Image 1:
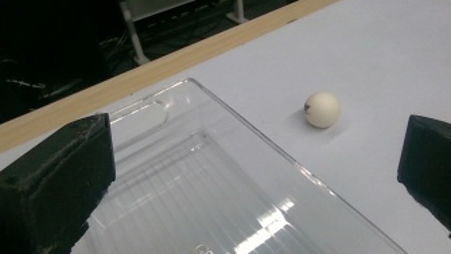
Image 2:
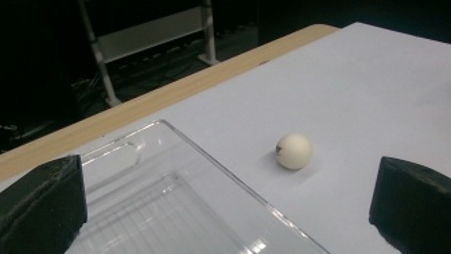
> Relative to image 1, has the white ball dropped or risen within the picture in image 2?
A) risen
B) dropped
B) dropped
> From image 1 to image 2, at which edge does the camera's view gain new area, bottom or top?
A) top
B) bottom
A) top
